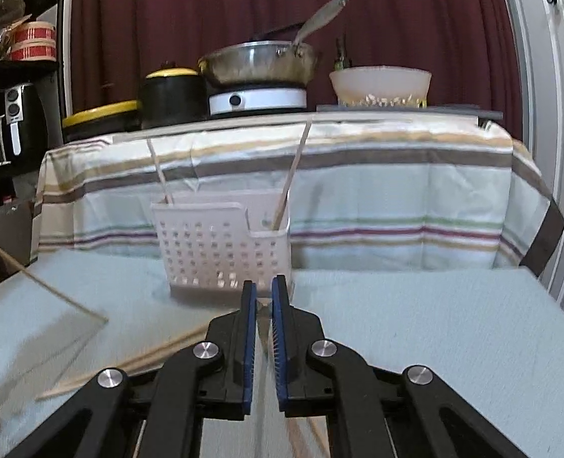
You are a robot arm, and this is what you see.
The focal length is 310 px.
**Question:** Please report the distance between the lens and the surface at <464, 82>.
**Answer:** 31.3 in

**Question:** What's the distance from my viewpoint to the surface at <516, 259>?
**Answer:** 18.7 in

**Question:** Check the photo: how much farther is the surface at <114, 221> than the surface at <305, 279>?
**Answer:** 8.7 in

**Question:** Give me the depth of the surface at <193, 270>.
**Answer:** 16.3 in

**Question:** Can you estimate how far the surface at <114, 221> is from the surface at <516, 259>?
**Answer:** 35.8 in

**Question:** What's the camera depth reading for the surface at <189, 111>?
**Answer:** 30.8 in

